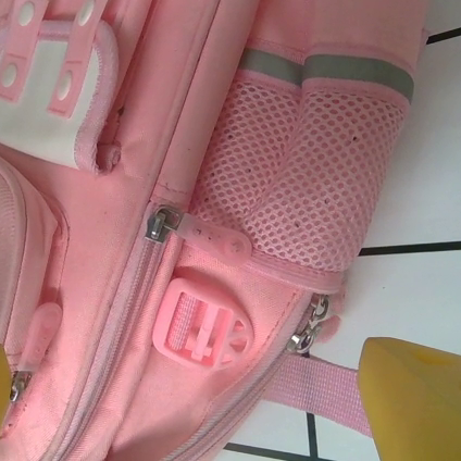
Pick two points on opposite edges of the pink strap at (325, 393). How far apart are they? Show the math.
Actual span: about 2.6 cm
Edges: (318, 414), (335, 365)
Span in pixels = sqrt((335 - 318)^2 + (414 - 365)^2) = 52 px
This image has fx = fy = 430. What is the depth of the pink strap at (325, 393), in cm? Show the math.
Depth = focal length * actual span / span in pixels = 430 * 2.6 / 52 = 21.5 cm
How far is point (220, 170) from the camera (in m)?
0.169
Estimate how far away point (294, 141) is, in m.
0.163
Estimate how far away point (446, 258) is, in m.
0.192
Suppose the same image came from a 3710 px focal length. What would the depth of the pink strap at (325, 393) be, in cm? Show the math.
Depth = focal length * actual span / span in pixels = 3710 * 2.6 / 52 = 185.5 cm
